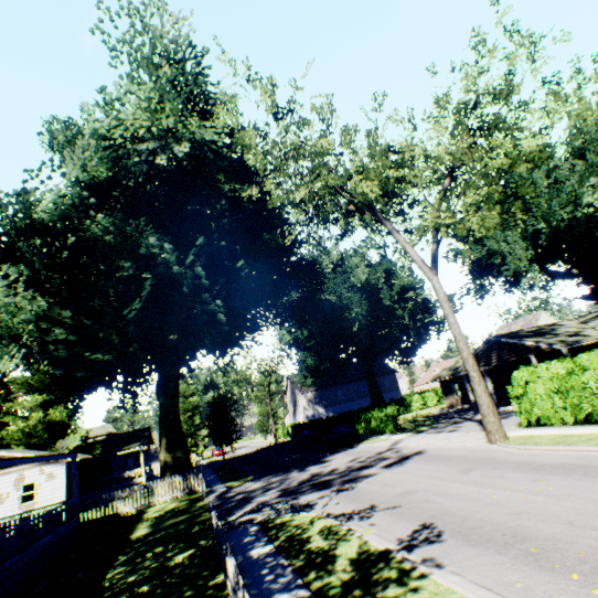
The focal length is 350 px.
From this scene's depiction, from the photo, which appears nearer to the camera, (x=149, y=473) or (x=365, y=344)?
(x=149, y=473)

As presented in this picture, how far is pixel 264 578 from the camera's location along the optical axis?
8447 millimetres

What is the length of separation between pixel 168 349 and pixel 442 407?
37.0 meters

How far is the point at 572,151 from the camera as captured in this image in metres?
38.5

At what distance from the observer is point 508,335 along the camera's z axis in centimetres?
2760

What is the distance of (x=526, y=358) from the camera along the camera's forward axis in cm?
3126

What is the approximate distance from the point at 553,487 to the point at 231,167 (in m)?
29.9

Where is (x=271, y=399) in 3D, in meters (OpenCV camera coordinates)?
(-5.95, 22.75, 79.97)

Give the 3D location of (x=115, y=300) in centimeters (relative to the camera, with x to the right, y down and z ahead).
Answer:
(-1214, 10, 2388)

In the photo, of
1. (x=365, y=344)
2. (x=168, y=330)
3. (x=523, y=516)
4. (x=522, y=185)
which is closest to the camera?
(x=523, y=516)

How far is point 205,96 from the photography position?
25237mm

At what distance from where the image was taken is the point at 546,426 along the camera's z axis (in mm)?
17713

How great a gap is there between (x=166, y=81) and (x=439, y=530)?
25876 mm

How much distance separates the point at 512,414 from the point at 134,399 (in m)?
31.4

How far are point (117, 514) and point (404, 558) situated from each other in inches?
919

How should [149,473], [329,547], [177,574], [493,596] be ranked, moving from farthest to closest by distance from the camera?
1. [149,473]
2. [177,574]
3. [329,547]
4. [493,596]

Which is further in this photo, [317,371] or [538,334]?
[317,371]

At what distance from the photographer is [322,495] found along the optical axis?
15.3 metres

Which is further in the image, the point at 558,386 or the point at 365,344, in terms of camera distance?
the point at 365,344

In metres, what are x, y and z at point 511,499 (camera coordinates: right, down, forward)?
(5.85, 5.50, 9.52)

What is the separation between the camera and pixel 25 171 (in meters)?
19.9

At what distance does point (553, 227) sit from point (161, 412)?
121ft

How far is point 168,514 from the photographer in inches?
801
